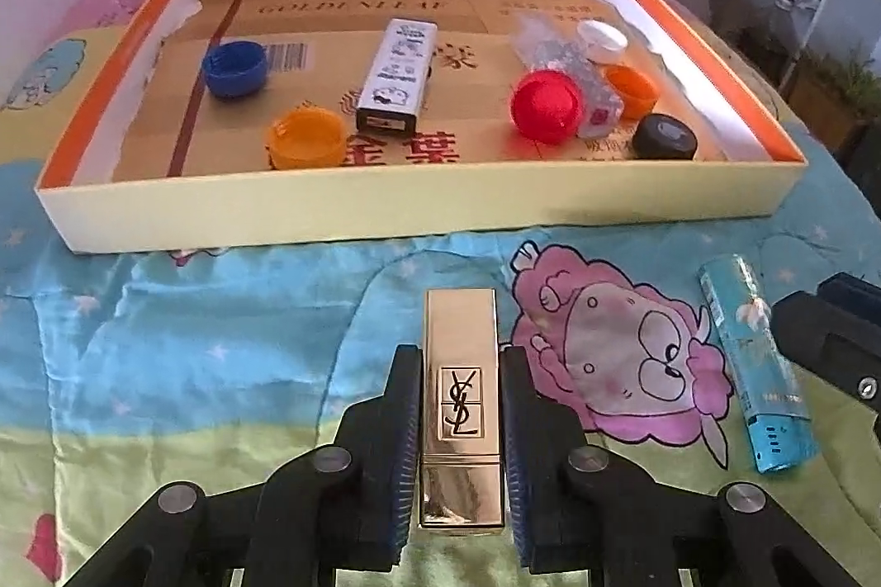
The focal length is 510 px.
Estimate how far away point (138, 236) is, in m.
0.145
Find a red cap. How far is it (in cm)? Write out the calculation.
Position in the image: (545, 101)
Opposite edges: (512, 92), (581, 120)
Apparent span = √((581 − 512)² + (120 − 92)²) = 74 px
Actual span ≈ 3.1 cm
Depth = focal length × actual span / apparent span = 510 × 3.1 / 74 = 21.4 cm
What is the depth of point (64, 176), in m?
0.138
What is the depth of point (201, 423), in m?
0.120
